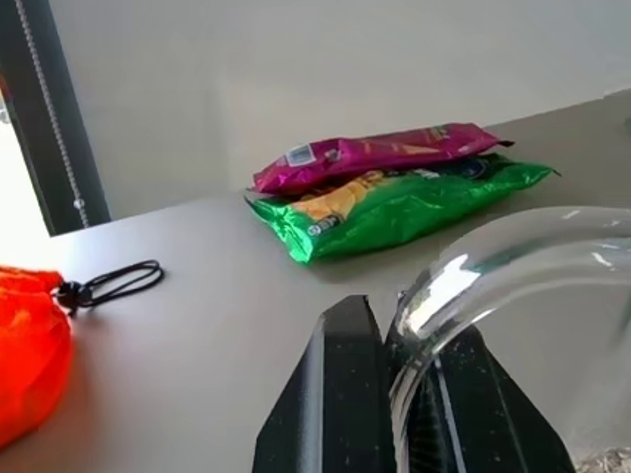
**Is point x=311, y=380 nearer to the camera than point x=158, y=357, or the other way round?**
point x=311, y=380

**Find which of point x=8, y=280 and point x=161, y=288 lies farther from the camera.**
point x=161, y=288

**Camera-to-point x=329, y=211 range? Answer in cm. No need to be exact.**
40 centimeters

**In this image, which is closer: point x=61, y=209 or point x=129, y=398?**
point x=129, y=398

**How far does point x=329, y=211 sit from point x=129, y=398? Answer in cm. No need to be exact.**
19 centimeters

